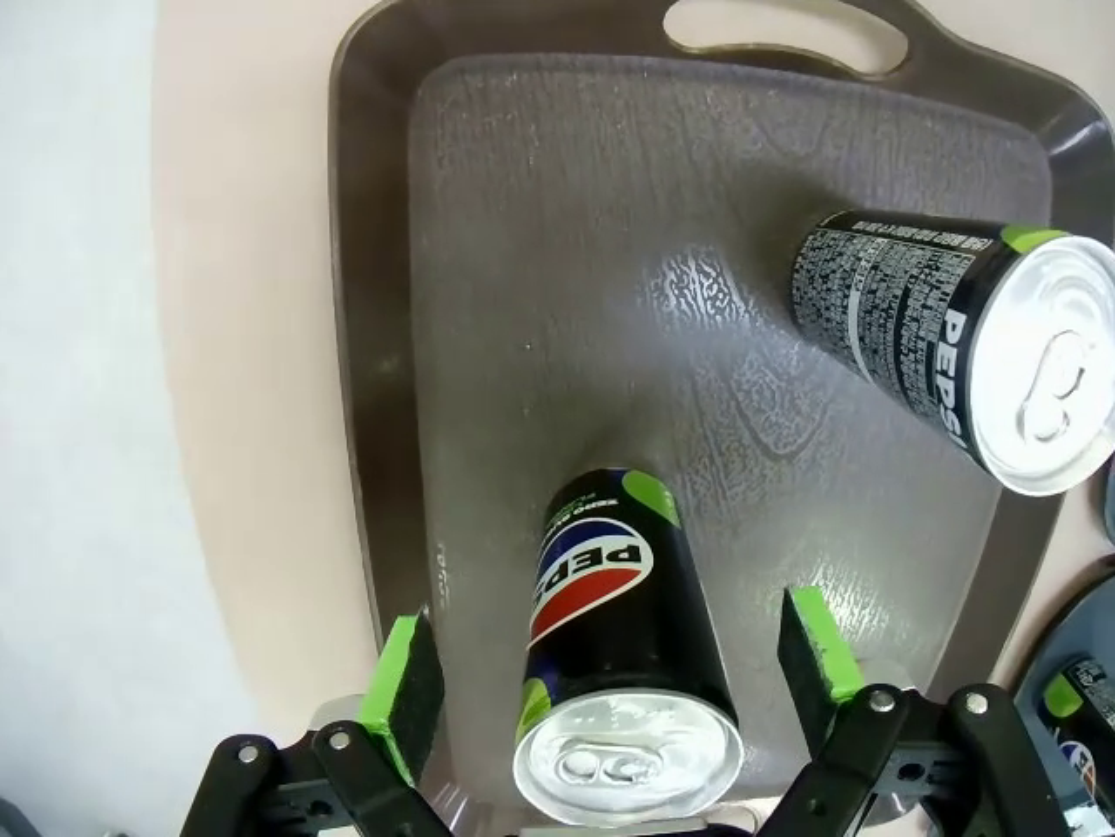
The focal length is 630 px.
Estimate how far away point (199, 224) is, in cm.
20.3
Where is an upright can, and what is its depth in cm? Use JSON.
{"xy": [615, 635], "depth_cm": 13.6}
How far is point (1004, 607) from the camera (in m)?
0.235
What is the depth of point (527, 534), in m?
0.243
